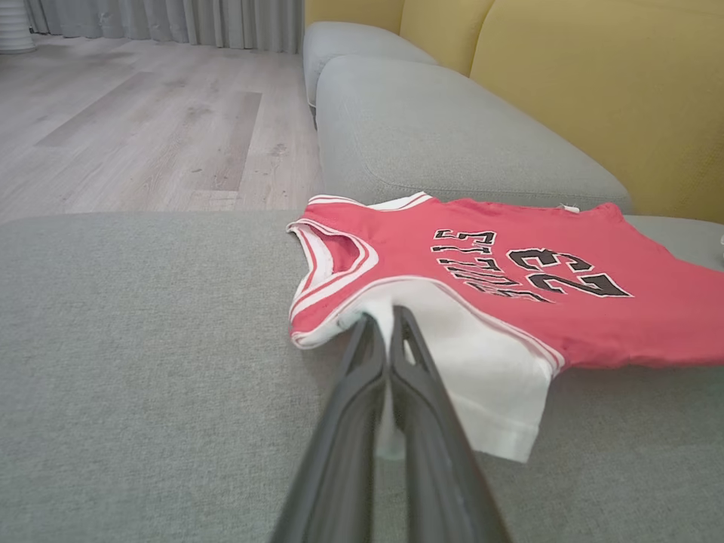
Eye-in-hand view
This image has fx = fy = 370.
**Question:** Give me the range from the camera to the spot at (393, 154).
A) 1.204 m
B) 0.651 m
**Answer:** B

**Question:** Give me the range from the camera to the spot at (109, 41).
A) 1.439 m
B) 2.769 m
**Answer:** B

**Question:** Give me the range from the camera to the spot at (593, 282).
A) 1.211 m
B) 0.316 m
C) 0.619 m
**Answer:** B

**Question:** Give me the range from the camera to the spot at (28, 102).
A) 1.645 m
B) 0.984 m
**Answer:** A

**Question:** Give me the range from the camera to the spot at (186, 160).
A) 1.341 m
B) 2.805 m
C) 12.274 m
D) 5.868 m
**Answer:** A

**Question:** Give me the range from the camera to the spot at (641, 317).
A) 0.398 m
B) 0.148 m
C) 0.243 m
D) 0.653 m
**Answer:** C

